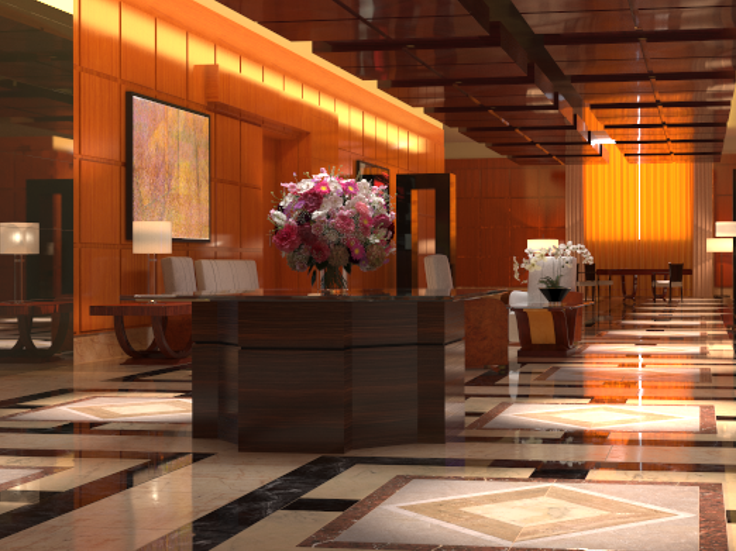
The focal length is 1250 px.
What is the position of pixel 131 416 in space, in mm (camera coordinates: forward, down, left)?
(7512, 824, 1371)

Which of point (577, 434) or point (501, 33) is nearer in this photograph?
point (577, 434)

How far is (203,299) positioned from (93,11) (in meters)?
6.71

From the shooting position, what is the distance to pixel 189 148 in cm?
1384

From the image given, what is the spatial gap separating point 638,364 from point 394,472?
589 centimetres

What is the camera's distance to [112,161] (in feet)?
40.2

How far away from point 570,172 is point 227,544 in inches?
1165

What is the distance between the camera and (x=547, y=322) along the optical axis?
11675 millimetres

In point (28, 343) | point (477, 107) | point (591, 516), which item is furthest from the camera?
point (477, 107)

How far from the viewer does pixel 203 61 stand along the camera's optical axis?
14345 millimetres

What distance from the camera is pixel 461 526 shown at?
423 cm

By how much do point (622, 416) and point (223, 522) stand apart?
11.1 ft

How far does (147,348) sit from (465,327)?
318 cm

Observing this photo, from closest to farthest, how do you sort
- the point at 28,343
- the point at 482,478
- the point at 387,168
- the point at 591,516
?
1. the point at 591,516
2. the point at 482,478
3. the point at 28,343
4. the point at 387,168

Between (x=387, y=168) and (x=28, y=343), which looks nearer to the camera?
(x=28, y=343)

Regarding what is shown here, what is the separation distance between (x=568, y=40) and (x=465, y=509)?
32.1 ft

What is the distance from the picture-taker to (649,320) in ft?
62.1

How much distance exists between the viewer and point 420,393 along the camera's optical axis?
6.20 m

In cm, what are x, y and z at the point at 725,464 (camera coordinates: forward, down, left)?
(539, 83, -157)

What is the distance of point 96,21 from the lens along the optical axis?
1190 centimetres

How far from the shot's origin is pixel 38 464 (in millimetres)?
5764

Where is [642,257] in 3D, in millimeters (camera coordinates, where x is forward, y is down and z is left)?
(32421, -481, -7222)

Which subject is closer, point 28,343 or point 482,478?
point 482,478
